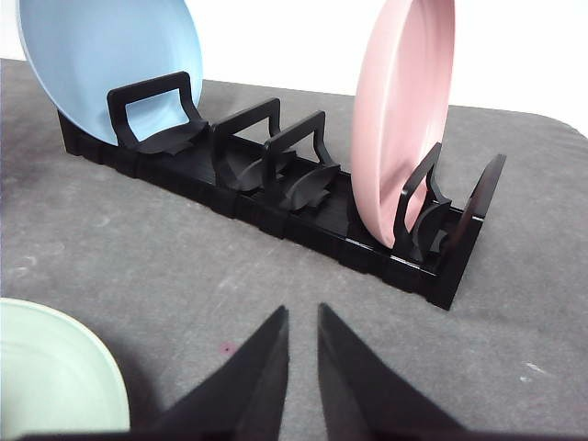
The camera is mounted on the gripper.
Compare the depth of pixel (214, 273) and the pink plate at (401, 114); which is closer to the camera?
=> Pixel (214, 273) is closer.
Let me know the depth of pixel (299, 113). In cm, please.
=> Roughly 61 cm from the viewpoint.
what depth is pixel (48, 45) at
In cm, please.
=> Maybe 36 cm.
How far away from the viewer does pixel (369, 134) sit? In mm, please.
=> Roughly 235 mm.
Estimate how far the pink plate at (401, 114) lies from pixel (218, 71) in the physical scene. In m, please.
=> roughly 0.43 m
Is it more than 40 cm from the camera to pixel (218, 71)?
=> yes
